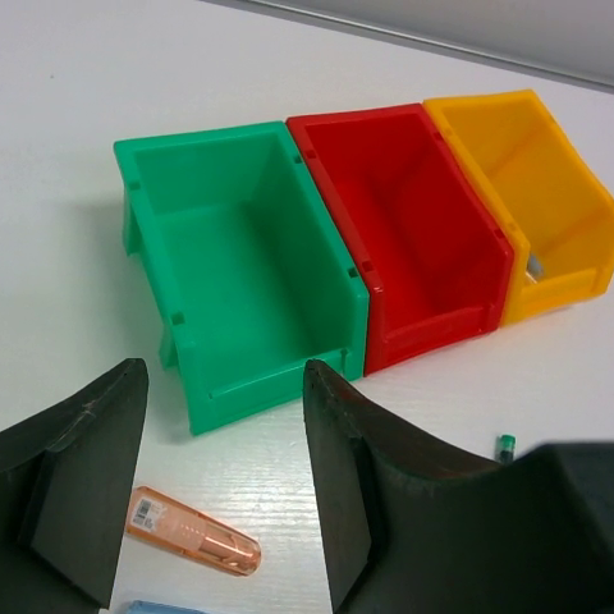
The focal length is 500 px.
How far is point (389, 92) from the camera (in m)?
0.499
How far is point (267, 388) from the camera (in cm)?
30.4
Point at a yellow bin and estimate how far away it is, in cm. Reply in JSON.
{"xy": [564, 224], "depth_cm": 41.1}
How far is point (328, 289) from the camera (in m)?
0.323
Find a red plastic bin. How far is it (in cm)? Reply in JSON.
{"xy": [431, 252], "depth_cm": 39.4}
